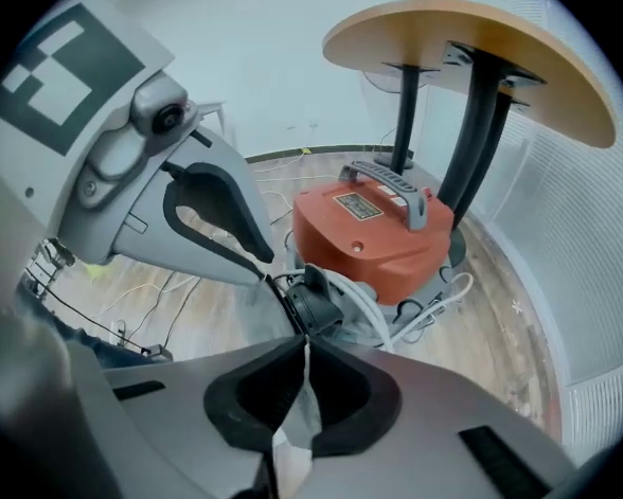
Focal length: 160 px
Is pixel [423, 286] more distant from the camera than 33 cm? No.
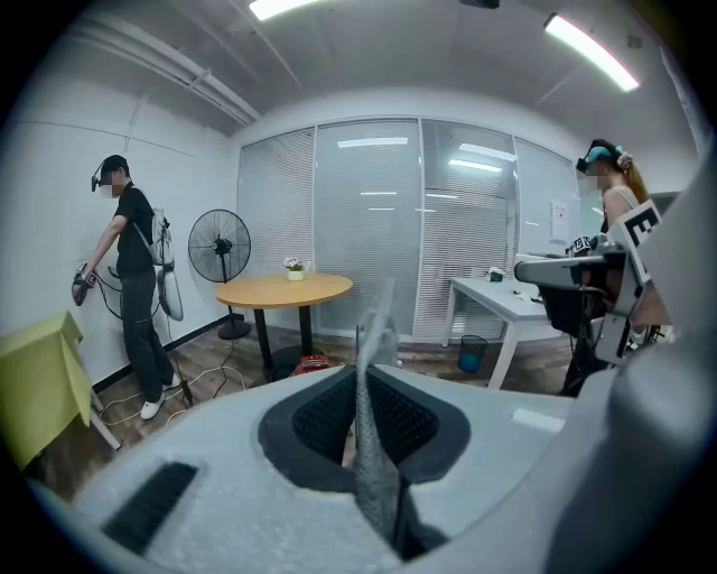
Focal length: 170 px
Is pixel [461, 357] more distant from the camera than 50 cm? Yes.
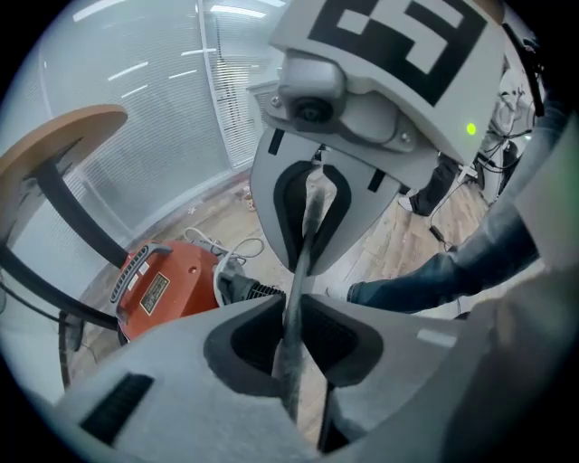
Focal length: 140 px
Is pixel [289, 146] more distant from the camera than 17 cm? No.
